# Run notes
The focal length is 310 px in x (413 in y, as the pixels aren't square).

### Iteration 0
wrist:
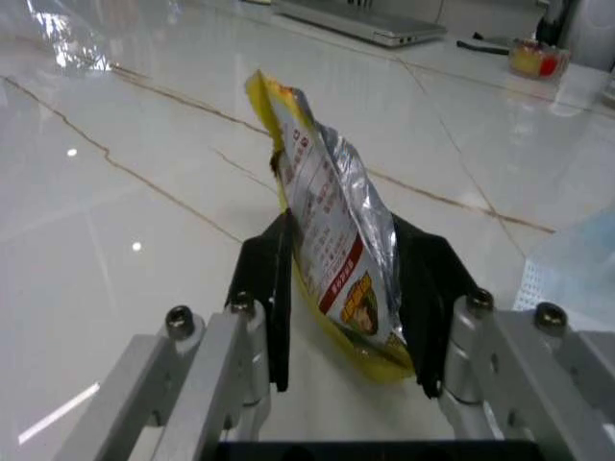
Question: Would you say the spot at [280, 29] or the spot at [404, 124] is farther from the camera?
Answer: spot at [280, 29]

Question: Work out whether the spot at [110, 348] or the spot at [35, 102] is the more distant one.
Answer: spot at [35, 102]


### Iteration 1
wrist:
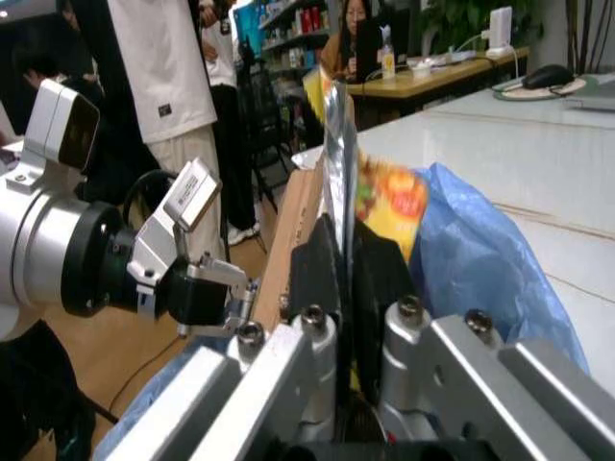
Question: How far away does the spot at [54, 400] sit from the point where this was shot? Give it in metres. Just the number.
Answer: 1.09

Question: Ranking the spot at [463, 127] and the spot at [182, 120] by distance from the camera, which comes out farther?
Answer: spot at [182, 120]

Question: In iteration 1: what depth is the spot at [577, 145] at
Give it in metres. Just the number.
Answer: 0.50


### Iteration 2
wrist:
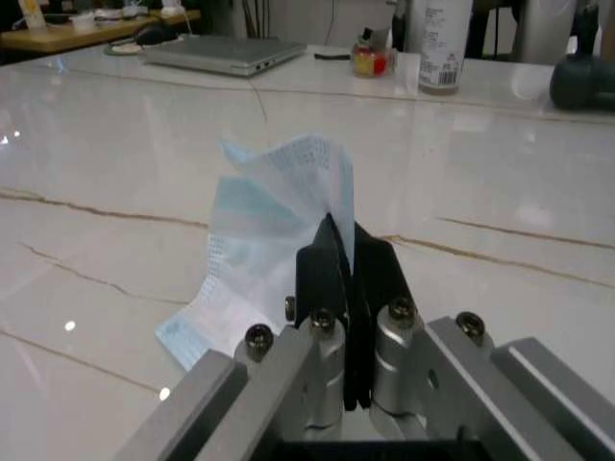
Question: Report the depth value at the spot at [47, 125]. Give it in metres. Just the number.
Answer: 0.40


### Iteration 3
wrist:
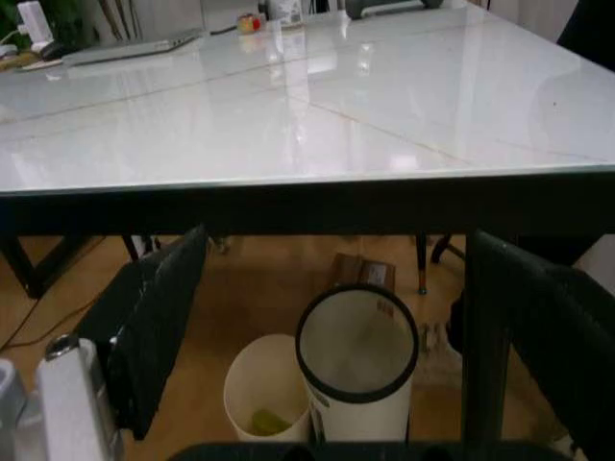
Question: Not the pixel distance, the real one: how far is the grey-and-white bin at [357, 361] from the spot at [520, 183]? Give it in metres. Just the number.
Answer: 0.56


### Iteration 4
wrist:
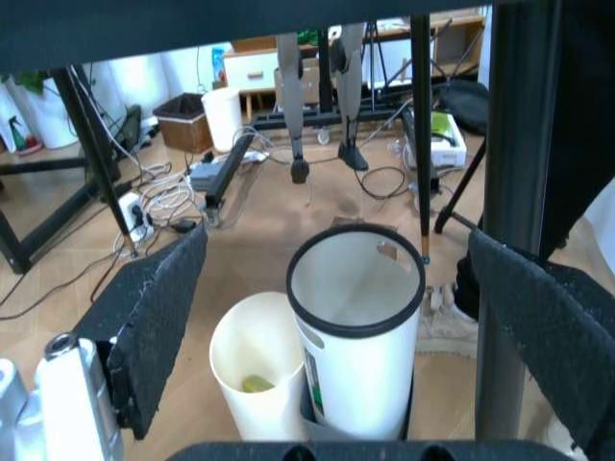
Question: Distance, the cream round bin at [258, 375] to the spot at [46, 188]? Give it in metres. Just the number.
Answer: 2.04

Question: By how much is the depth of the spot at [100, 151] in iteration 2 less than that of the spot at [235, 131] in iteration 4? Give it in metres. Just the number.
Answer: 1.68


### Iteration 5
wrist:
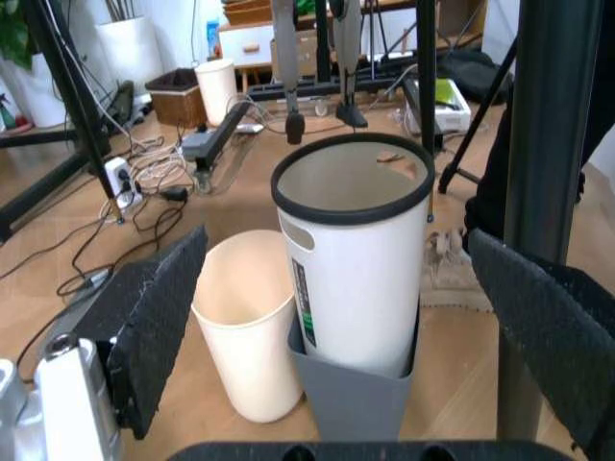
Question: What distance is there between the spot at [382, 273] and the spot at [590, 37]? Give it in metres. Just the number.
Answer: 0.24

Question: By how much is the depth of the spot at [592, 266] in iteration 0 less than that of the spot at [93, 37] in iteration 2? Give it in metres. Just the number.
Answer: 1.06

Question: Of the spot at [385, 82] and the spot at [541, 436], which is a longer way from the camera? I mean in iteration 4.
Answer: spot at [385, 82]

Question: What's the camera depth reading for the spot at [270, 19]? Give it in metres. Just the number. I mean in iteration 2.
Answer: 2.47

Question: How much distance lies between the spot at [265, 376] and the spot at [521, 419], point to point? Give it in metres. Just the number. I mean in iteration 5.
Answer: 0.40

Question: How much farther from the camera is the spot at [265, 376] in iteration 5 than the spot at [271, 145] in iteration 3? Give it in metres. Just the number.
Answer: 0.31

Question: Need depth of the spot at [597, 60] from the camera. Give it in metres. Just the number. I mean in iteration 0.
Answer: 0.57

